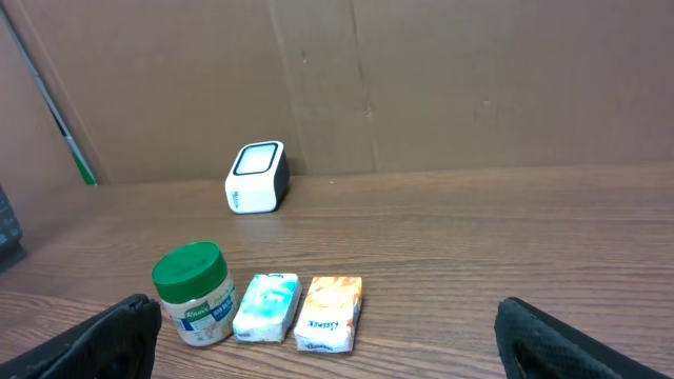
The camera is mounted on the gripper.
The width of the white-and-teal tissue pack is 6cm.
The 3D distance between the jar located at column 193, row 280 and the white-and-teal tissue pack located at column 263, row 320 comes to 8cm.
